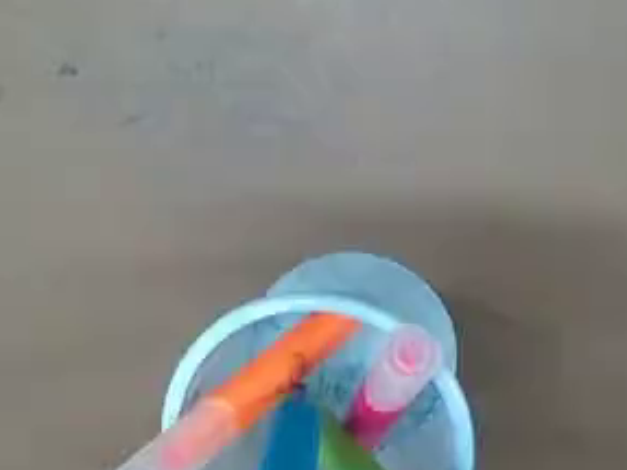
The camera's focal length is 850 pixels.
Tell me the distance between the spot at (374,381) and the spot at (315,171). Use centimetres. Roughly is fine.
11 centimetres
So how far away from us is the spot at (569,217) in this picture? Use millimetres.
308 millimetres
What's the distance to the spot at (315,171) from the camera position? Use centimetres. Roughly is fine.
32 centimetres
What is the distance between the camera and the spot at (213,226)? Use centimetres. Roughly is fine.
33 centimetres
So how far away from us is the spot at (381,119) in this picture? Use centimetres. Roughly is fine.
31 centimetres
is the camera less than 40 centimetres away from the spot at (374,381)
yep
